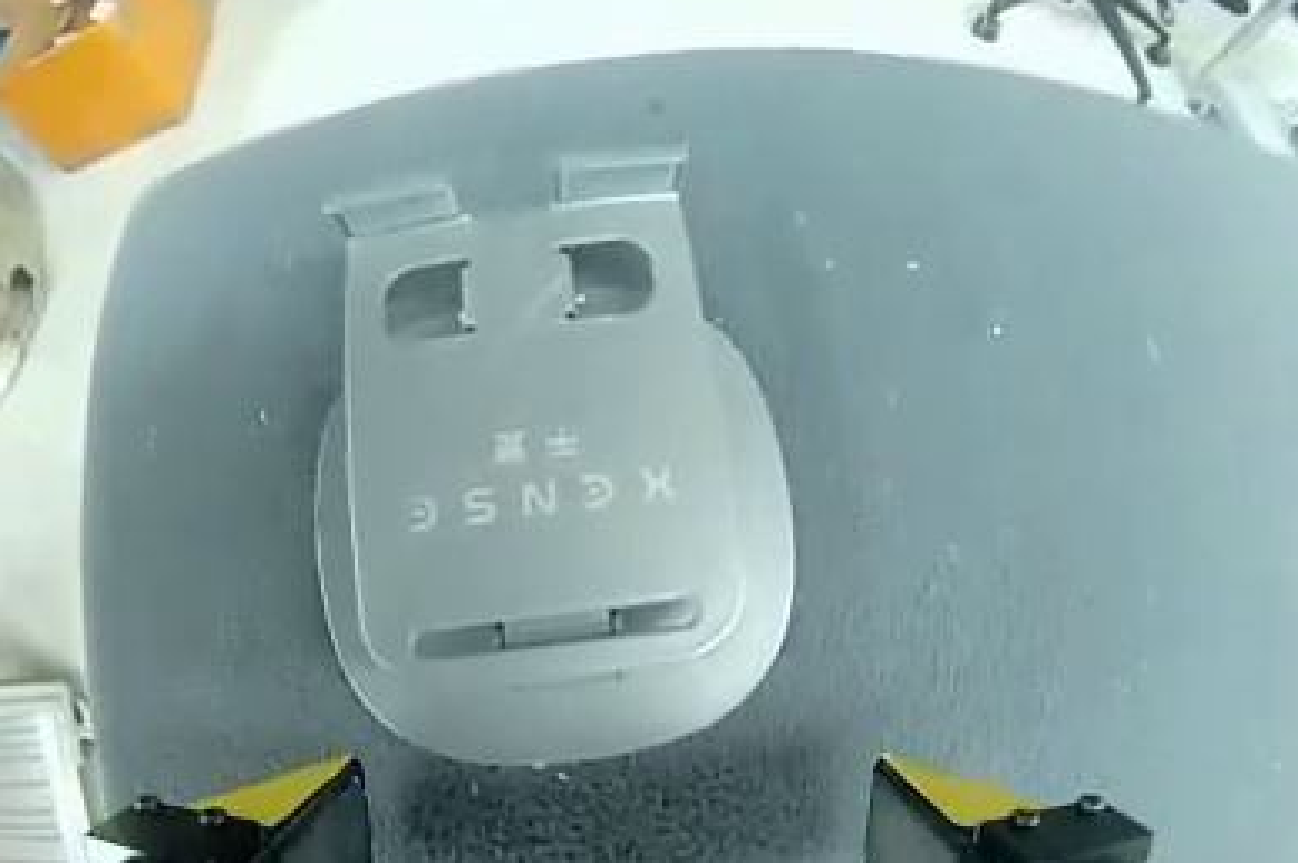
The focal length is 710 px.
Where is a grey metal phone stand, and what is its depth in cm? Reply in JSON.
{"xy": [550, 486], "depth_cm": 10.6}
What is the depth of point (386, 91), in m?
0.999
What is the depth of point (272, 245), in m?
0.135
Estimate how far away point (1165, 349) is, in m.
0.136
